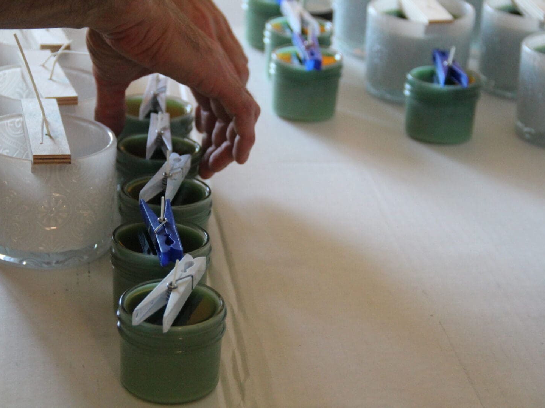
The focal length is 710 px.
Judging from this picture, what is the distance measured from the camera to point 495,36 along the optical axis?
1099 mm

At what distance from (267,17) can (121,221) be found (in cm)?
63

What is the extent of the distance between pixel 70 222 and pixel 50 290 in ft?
0.21

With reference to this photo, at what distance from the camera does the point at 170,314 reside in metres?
0.48

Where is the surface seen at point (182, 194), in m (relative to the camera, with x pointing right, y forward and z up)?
(-0.09, 0.69, 0.01)

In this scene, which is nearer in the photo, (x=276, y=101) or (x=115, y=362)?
(x=115, y=362)

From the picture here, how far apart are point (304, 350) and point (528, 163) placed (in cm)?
52

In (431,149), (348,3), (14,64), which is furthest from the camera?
(348,3)

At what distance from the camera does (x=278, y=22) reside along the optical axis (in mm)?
1146

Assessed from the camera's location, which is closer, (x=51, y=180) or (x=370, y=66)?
(x=51, y=180)

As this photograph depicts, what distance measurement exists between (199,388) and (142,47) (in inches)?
12.4

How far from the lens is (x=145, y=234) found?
0.61 metres

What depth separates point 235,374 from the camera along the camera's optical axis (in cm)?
55

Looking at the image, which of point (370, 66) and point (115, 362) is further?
point (370, 66)

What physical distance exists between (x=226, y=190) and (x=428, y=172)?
27 cm

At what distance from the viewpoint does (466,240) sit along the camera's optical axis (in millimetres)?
765

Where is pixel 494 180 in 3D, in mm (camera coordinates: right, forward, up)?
(284, 906, 30)

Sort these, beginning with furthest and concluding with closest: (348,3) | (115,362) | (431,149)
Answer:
(348,3) → (431,149) → (115,362)

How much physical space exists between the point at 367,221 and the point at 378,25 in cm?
40

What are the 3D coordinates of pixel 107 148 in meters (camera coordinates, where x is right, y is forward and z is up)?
(-0.15, 0.63, 0.05)

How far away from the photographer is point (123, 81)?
740 millimetres

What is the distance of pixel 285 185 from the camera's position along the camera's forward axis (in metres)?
0.86

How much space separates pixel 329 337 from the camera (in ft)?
1.97
